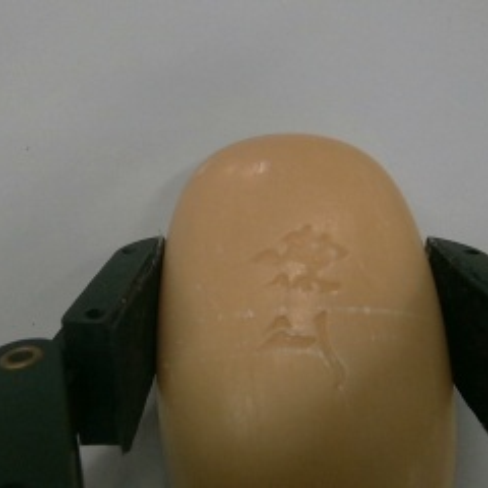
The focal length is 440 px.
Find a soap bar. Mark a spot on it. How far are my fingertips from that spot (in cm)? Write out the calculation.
Where the fingertips would meet: pixel (285, 273), depth ≈ 11.4 cm
Soap bar: pixel (306, 375), depth ≈ 6.9 cm
Ahead = object depth − fingertip depth = 6.9 − 11.4 = -4.5 cm
Right of the fingertips ≈ -0.1 cm
Down from the fingertips ≈ 1.3 cm
Distance = √(ahead² + right² + down²) = √((-4.5)² + (-0.1)² + 1.3²) = 4.7 cm
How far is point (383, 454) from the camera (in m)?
0.067
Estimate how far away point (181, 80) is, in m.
0.137
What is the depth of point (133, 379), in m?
0.074
